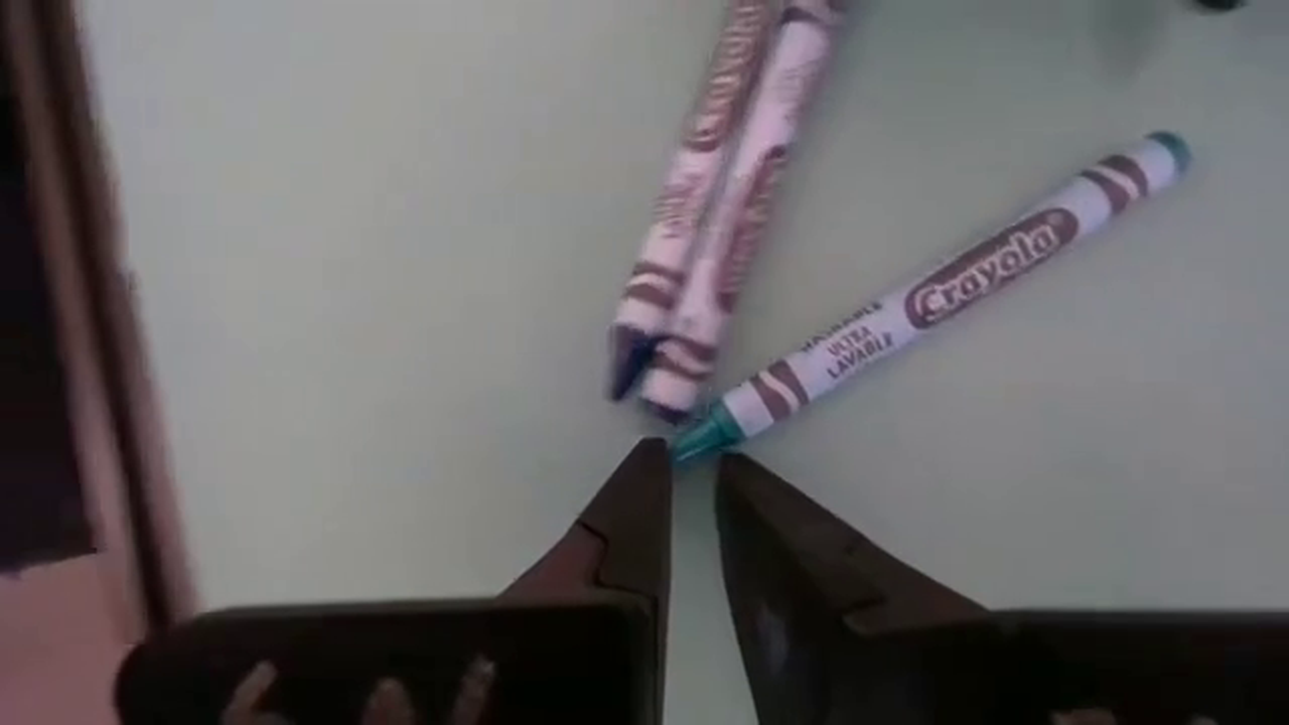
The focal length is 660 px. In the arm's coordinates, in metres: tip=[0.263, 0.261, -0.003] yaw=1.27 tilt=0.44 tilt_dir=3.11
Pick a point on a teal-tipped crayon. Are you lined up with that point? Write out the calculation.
Teal-tipped crayon: pixel (931, 295)
Going straight down, the gripper lands at: (712, 475)
Error right in the image ≈ 0.034 m
Error up in the image ≈ 0.028 m
Image right, in the arm's axes = (cos(yaw), sin(yaw)) = (cos(1.27), sin(1.27)) = (0.296, 0.955)
Image up, in the arm's axes = (-sin(yaw), cos(yaw)) = (-0.955, 0.296)
Move = error right × image right + error up × image up = 0.034 × (0.296, 0.955) + 0.028 × (-0.955, 0.296) = (-0.017, 0.041) m
Target = tip + move = (0.263, 0.261) + (-0.017, 0.041) = (0.246, 0.302) m
Length of the move = √((-0.017)² + 0.041²) = 0.044 m
Lined up (within 0.02 m)? 0.044 ≥ 0.02, so no
